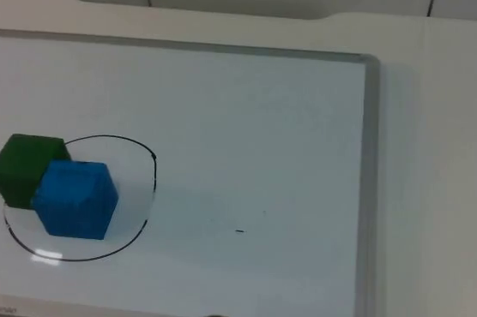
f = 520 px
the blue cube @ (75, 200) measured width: 7.4 cm
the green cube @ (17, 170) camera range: 45.7 cm
